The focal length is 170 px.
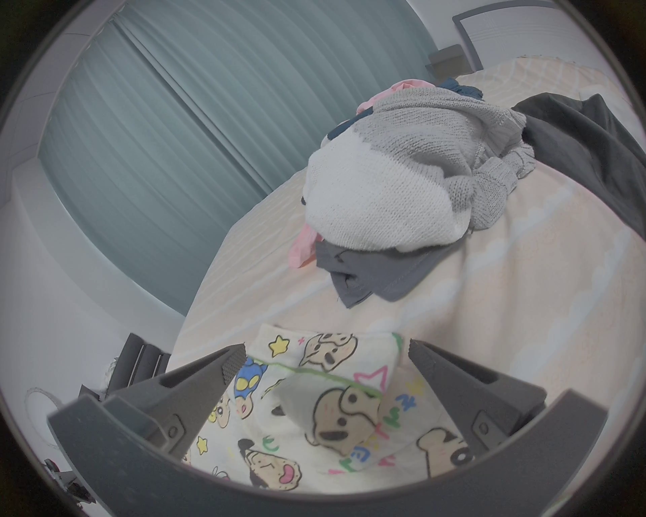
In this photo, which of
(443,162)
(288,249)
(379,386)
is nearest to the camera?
(379,386)

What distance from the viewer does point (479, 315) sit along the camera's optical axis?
0.273 feet

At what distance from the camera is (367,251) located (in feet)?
0.434

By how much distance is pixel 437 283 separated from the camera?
0.115 meters

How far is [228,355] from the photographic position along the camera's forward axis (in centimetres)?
7.1

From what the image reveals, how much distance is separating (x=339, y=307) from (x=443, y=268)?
0.093 meters

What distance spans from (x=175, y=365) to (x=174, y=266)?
145.7cm

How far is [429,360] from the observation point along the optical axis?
2.70 inches

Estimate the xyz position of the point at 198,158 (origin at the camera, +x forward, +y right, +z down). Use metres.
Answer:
(0.901, -0.822, -0.667)

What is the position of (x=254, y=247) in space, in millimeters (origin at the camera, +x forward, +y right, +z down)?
(421, -172, -28)

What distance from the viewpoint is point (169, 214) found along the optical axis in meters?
1.060

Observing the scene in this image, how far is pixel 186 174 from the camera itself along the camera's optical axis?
94.1 cm

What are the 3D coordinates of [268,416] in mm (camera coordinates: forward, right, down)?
(95, -38, 112)

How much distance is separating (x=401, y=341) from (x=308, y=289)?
117 mm

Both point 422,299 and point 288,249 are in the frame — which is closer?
point 422,299

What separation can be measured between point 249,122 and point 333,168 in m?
1.136

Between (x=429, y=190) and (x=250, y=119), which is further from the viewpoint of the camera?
(x=250, y=119)

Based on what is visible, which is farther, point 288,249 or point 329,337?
point 288,249

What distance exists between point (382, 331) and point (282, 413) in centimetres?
9.0

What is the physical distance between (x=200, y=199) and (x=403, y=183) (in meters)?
1.406

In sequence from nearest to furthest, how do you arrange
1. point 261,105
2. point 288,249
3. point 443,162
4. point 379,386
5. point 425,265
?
point 379,386
point 443,162
point 425,265
point 288,249
point 261,105

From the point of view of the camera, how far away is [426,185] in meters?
0.091

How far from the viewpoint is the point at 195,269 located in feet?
4.562
